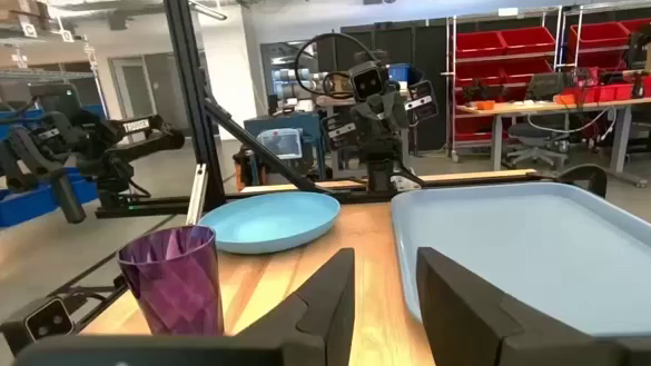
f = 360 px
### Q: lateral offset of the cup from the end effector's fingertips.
17 centimetres to the left

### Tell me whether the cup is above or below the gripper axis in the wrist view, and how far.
10 centimetres down

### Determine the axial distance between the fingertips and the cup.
roughly 18 centimetres

